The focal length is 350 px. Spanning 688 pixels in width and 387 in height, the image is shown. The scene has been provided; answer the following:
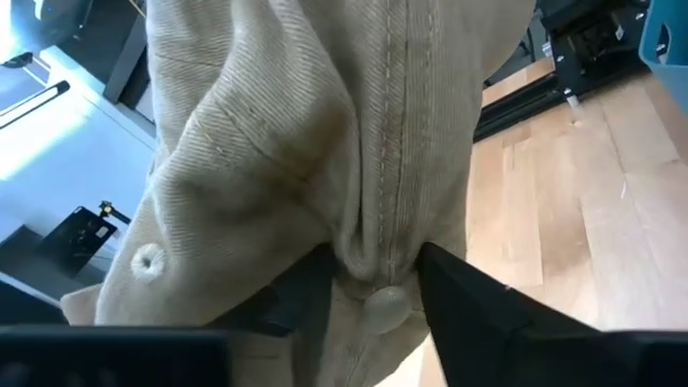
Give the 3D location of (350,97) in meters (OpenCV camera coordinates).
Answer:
(0.001, -0.025, 0.089)

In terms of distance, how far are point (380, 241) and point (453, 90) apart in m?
0.05

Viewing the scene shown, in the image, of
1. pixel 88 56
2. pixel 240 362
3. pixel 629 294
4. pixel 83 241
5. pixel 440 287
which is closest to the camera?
pixel 240 362

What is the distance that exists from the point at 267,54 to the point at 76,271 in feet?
10.46

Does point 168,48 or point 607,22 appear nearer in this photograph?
point 168,48

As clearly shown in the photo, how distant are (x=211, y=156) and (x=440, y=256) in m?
0.06

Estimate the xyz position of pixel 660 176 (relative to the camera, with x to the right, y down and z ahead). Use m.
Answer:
(0.323, -0.021, 0.355)

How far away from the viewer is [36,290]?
10.895 ft

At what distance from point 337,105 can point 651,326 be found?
0.34m

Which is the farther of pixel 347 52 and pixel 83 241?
pixel 83 241

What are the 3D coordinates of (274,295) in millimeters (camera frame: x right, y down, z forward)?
(-15, 20, 70)

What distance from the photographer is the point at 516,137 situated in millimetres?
561

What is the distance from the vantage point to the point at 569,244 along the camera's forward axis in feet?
1.23

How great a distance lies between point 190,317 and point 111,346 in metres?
0.07

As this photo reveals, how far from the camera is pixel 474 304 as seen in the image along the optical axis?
0.07 metres

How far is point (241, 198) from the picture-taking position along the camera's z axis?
94mm

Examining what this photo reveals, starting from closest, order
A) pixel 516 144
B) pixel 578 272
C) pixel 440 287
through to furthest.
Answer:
1. pixel 440 287
2. pixel 578 272
3. pixel 516 144

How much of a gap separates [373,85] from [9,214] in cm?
471.9

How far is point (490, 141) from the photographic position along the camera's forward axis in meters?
0.60

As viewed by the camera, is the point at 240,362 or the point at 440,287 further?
the point at 440,287

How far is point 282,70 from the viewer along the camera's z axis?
85 mm

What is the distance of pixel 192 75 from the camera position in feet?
0.33

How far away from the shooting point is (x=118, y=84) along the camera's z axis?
12.690ft
